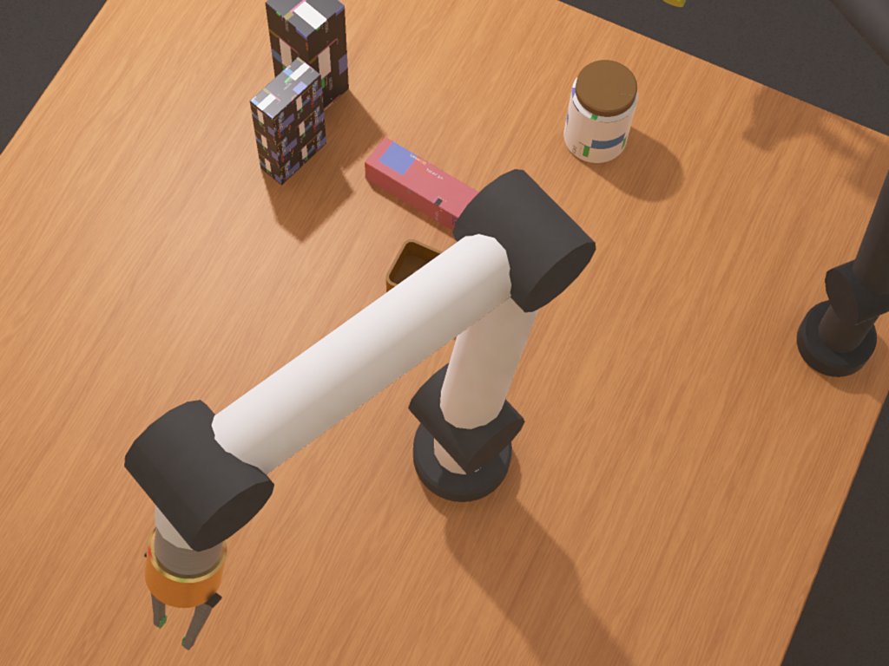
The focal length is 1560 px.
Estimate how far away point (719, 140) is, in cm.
207.0
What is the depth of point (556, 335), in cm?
195.1
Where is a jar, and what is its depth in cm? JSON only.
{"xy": [601, 111], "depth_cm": 193.5}
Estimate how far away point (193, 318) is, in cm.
194.6
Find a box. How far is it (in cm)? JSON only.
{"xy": [418, 182], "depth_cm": 198.3}
